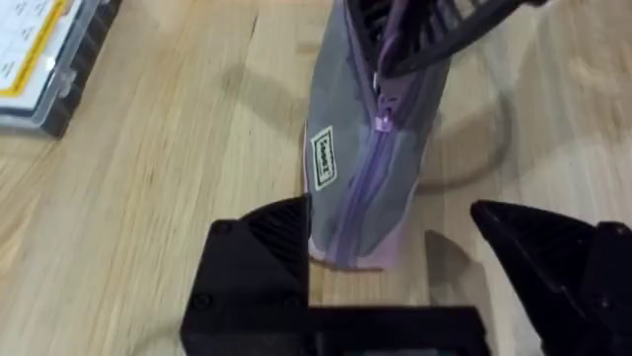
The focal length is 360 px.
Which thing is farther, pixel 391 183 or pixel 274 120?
pixel 274 120

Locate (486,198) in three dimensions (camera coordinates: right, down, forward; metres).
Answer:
(0.141, 0.013, 0.293)

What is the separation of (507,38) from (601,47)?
94mm

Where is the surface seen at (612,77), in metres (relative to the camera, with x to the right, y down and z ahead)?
(0.286, -0.099, 0.344)

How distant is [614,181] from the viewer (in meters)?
0.30

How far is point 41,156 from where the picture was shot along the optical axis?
0.30 m

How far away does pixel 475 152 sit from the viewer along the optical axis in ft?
1.02

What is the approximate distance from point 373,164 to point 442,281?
0.12 m

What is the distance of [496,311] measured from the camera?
0.26 meters

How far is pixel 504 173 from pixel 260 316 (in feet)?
0.86

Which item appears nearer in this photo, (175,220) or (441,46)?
(441,46)

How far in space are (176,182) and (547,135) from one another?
1.057ft

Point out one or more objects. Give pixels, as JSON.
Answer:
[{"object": "clear-lidded box", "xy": [44, 54]}]

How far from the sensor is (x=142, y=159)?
0.30 meters

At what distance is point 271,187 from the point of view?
0.29 m

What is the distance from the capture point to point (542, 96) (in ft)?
1.09

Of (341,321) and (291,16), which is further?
(291,16)

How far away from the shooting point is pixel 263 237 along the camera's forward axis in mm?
157
